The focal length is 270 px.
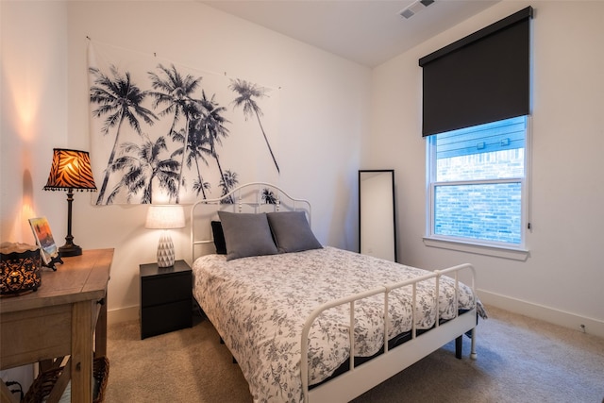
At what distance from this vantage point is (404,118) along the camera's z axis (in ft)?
12.1

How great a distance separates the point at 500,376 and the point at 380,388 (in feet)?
2.63

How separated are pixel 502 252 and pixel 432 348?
178 centimetres

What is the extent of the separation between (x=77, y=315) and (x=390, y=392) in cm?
157

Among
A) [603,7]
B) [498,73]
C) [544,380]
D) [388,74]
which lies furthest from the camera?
[388,74]

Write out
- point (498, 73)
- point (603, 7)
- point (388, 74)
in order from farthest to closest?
point (388, 74) → point (498, 73) → point (603, 7)

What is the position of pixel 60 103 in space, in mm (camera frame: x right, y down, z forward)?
(-1852, -754, 2092)

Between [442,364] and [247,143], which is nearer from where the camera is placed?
[442,364]

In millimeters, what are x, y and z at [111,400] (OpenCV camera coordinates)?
(-1046, 1095, 1498)

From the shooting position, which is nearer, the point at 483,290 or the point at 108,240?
the point at 108,240

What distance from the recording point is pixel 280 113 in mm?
3305

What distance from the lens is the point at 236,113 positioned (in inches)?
118

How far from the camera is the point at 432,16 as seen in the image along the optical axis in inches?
117

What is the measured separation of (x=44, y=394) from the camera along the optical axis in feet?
4.02

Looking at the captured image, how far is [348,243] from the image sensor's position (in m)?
3.91

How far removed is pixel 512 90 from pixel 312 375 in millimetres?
3106

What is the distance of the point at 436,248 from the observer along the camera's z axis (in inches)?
133

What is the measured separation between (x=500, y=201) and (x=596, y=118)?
3.17 ft

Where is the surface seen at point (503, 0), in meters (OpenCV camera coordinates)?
(2.00, -2.00, 2.70)

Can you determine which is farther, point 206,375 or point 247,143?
point 247,143

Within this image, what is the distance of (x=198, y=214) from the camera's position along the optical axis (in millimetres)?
2764

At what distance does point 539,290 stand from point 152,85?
4.08m

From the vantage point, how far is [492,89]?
2.79m
